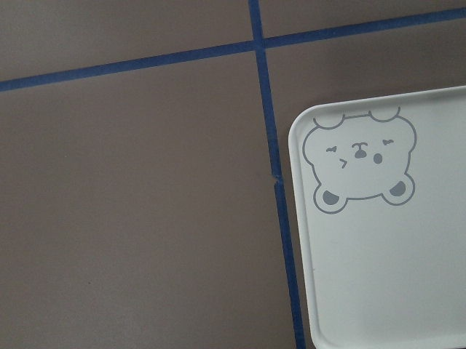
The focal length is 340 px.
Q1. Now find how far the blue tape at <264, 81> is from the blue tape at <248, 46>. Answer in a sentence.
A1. The direct distance between the blue tape at <248, 46> and the blue tape at <264, 81> works out to 3.8cm.

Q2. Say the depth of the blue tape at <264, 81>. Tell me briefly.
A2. The depth of the blue tape at <264, 81> is 33.7cm.

